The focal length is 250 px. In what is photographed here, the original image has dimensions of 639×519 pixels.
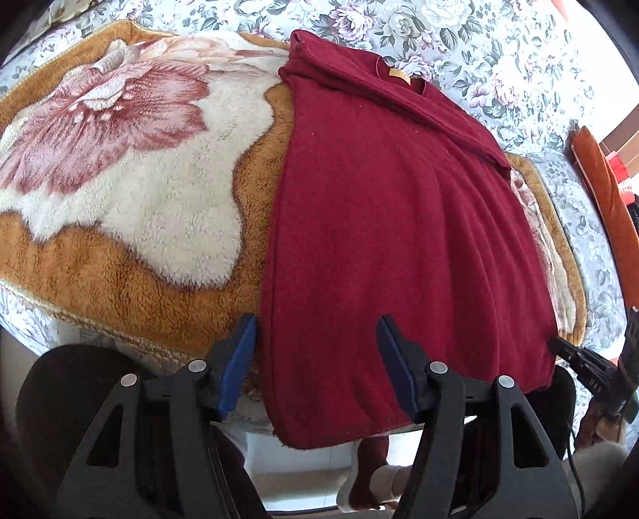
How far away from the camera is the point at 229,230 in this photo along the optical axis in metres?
0.132

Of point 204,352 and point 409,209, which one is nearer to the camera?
point 204,352

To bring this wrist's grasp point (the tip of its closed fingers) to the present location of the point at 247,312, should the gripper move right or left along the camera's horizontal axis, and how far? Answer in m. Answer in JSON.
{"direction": "left", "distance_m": 0.035}

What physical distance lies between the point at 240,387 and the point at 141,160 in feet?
0.496

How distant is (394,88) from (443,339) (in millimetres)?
317

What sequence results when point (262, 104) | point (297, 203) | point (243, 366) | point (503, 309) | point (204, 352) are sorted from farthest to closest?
point (262, 104)
point (503, 309)
point (297, 203)
point (204, 352)
point (243, 366)

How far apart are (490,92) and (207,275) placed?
24.28 inches

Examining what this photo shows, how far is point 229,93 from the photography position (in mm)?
183

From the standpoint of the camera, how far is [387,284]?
14.5 cm

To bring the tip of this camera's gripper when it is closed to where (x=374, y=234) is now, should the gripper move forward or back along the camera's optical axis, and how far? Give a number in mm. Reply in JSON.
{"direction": "forward", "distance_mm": 25}

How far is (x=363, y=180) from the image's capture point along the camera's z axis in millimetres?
170

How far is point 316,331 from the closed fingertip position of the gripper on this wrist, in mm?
10

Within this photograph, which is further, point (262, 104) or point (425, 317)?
point (262, 104)

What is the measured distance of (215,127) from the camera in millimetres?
154

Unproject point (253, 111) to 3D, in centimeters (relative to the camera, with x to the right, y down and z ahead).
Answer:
(-5.4, -12.9, 17.9)

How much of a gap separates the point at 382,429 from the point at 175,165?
0.663ft

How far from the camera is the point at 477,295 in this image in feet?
0.514

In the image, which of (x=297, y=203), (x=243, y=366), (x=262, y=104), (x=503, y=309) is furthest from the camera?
(x=262, y=104)

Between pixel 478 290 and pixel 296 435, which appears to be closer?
pixel 296 435

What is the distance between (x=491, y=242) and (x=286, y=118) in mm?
225

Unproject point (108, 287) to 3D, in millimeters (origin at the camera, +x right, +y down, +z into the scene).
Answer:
(-110, 14, 95)

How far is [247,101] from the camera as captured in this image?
184 mm

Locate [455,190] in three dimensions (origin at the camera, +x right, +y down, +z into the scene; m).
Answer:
(0.136, -0.069, 0.206)

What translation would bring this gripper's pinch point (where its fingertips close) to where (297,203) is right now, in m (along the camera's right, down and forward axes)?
(-0.011, -0.069, 0.012)

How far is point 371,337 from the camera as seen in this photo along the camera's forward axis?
0.425 feet

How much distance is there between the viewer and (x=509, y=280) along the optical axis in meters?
0.184

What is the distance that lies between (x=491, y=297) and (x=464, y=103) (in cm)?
45.4
